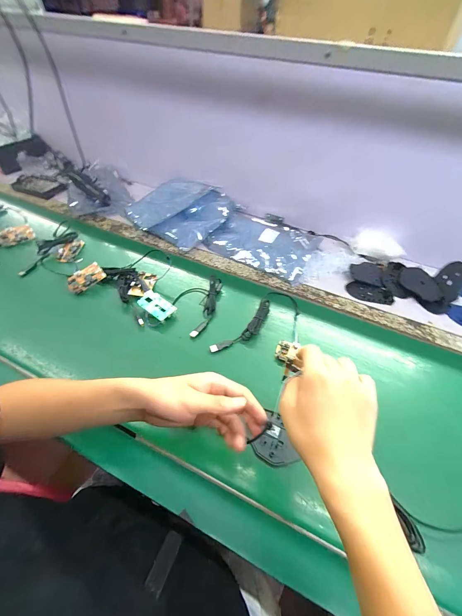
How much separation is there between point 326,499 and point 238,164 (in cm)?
110.5

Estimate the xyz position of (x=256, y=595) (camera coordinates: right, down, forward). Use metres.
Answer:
(0.042, 0.471, 0.428)

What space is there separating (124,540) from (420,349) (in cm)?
61.6

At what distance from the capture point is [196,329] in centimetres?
53.7

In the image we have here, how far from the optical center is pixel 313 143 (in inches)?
30.71

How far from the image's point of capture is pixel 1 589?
0.24 metres

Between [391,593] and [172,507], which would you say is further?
[172,507]

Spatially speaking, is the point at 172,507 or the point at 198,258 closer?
the point at 172,507

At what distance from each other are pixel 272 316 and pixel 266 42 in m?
0.62

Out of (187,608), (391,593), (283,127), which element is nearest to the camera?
(391,593)

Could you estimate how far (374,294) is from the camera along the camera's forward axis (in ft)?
2.08

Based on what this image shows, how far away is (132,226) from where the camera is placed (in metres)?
0.79

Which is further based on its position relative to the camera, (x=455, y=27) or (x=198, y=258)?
(x=455, y=27)

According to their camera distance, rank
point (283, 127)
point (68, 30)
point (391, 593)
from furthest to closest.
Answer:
point (68, 30)
point (283, 127)
point (391, 593)

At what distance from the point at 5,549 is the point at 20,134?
4.561 feet

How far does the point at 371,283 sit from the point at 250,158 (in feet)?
2.12

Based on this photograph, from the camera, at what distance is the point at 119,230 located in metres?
0.79

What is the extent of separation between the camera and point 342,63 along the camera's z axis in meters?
0.55

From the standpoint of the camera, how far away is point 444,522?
350 millimetres

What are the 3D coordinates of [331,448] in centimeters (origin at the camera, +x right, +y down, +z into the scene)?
(8.8, 12.3, 22.9)

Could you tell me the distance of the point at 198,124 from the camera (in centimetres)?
90.6

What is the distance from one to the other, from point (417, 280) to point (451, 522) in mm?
499

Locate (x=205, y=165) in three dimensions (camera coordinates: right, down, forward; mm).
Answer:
(-106, -592, 1085)
